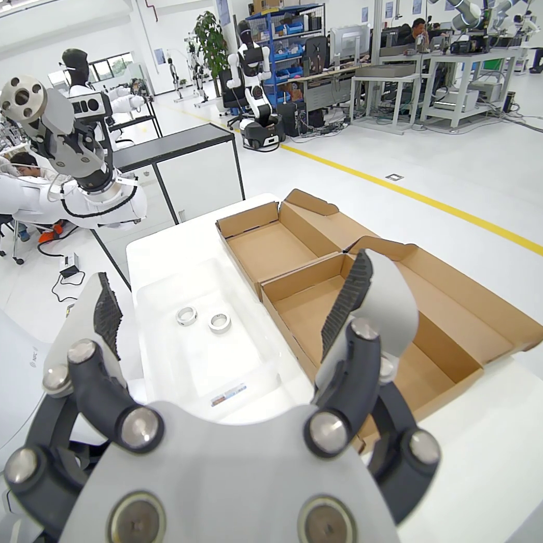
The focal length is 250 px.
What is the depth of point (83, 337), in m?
0.083
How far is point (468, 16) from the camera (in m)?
2.427
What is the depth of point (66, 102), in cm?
30.7
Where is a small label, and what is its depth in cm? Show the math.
Location: (241, 388)
Endpoints: (211, 403), (246, 385)
Apparent size = √((246 − 211)² + (403 − 385)²) = 39 px
True size ≈ 6.8 cm
Depth = focal length × true size / apparent size = 250 × 6.8 / 39 = 43.6 cm
